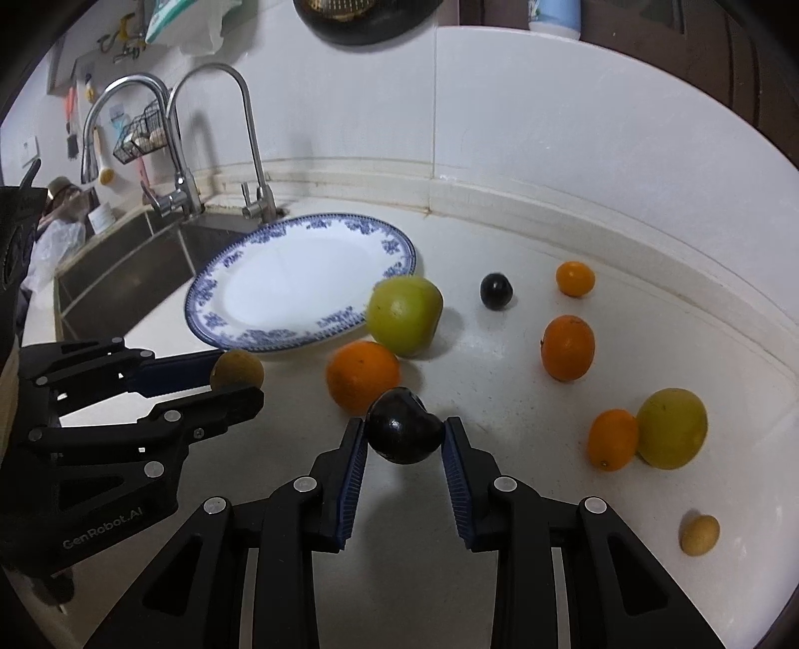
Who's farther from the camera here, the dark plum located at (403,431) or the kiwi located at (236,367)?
the kiwi
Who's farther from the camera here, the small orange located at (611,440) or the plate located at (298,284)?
the plate
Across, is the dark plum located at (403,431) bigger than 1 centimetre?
yes
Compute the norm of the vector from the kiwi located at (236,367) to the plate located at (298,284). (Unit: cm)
approx. 14.3 centimetres
